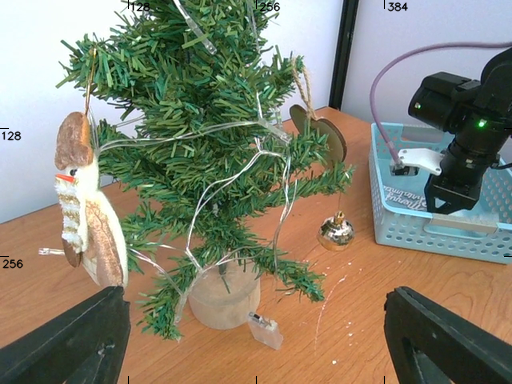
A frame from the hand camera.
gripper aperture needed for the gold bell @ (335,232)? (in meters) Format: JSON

{"answer_m": 0.038}

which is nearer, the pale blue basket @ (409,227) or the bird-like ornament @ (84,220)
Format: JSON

{"answer": "bird-like ornament"}

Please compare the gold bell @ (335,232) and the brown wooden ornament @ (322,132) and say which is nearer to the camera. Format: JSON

{"answer": "brown wooden ornament"}

